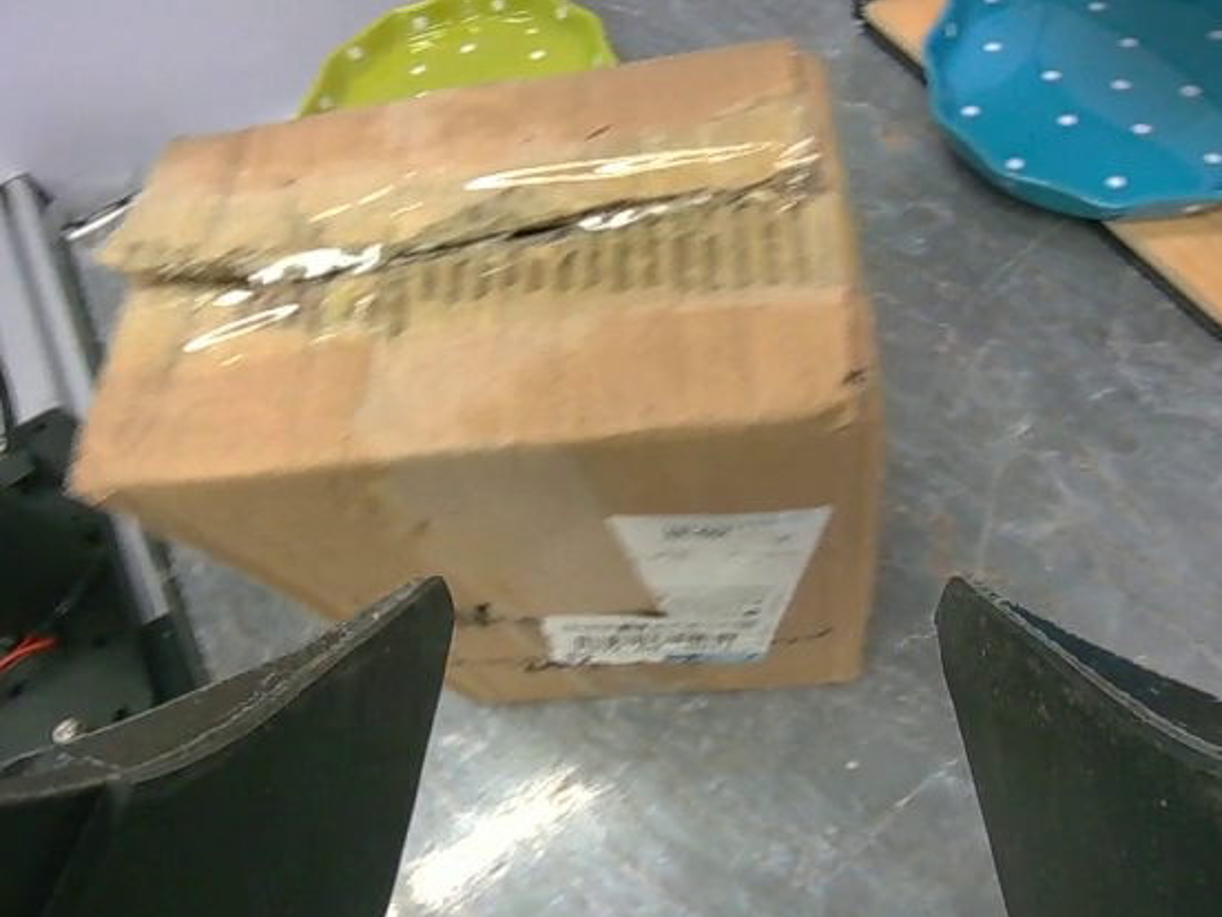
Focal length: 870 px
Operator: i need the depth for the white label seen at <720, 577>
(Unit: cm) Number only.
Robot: 23.9
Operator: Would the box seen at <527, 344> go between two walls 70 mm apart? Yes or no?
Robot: no
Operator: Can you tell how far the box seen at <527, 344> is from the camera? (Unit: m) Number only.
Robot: 0.176
